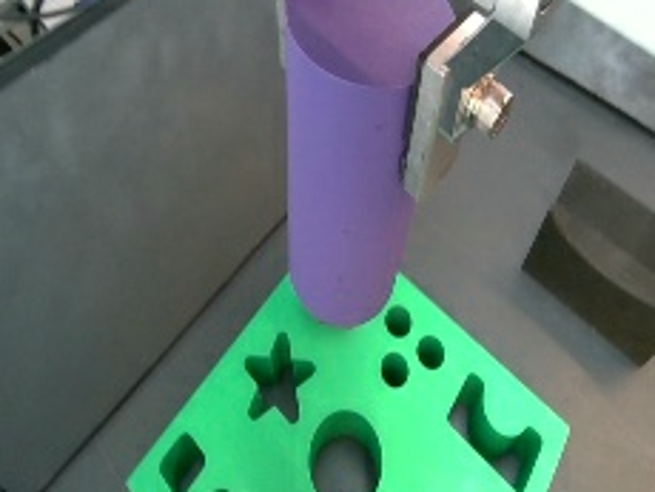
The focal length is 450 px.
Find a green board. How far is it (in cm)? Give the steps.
Position in the image: (465, 456)
Endpoints: (177, 416), (556, 416)
Size in the image = 556 − 177 = 379 px
Actual size ≈ 28.3 cm
Depth = focal length × actual size / size in the image = 450 × 28.3 / 379 = 33.6 cm
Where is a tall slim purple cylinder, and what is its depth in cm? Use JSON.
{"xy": [360, 27], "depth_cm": 13.2}
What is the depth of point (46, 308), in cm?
35.2
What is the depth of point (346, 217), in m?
0.153
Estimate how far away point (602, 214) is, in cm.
45.3
